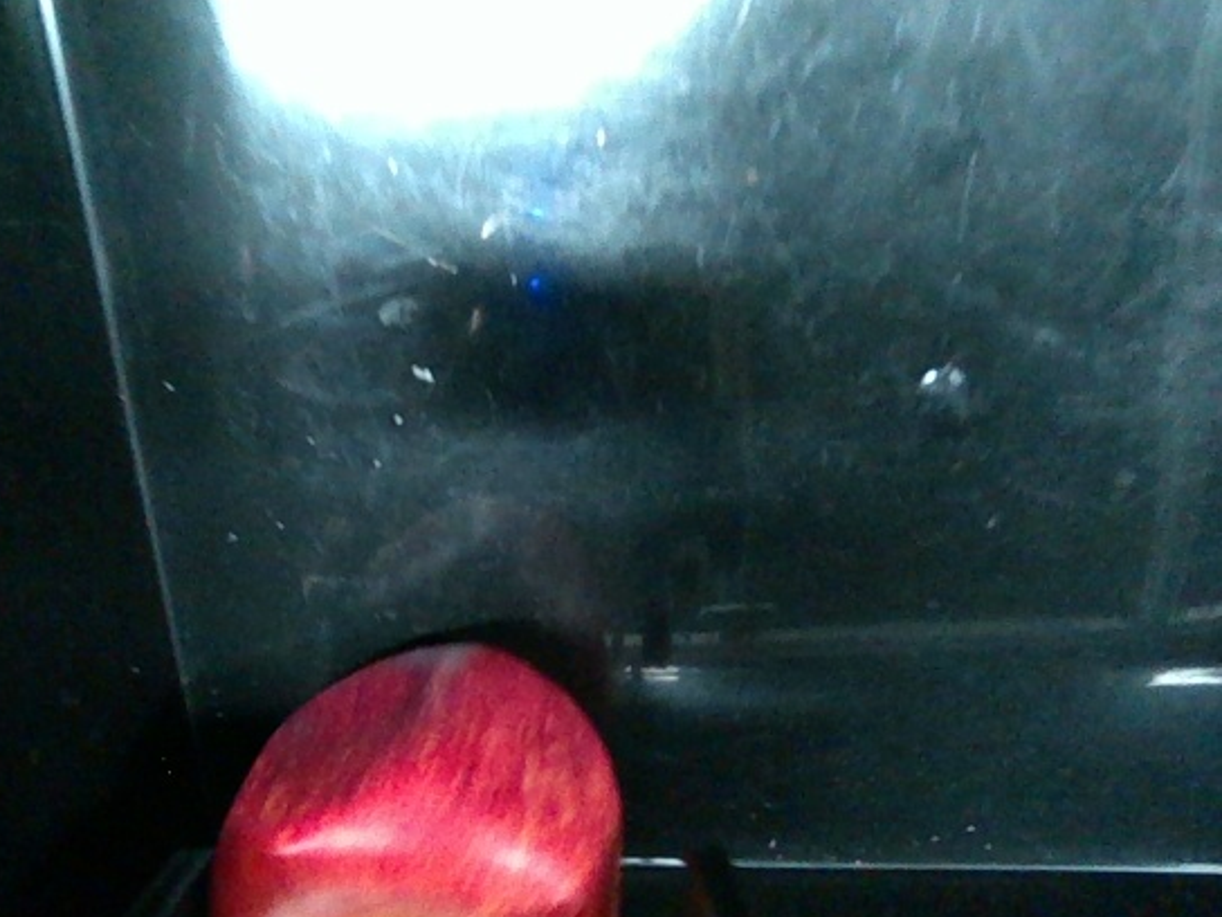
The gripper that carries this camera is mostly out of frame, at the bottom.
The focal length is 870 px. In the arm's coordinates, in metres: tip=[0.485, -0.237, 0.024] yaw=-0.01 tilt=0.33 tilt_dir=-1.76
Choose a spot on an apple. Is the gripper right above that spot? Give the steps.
Apple: pixel (416, 877)
Where the gripper would land: (455, 874)
Gap right in the picture ≈ -0.001 m
Gap up in the picture ≈ 0.028 m
Picture right, in the arm's axes = (cos(yaw), sin(yaw)) = (cos(-0.01), sin(-0.01)) = (1.000, -0.010)
Picture up, in the arm's axes = (-sin(yaw), cos(yaw)) = (0.010, 1.000)
Move = gap right × picture right + gap up × picture up = -0.001 × (1.000, -0.010) + 0.028 × (0.010, 1.000) = (-0.001, 0.028) m
Goal = tip + move = (0.485, -0.237) + (-0.001, 0.028) = (0.484, -0.209) m
Length of the move = √((-0.001)² + 0.028²) = 0.028 m
Lined up (within 0.02 m)? 0.028 ≥ 0.02, so no
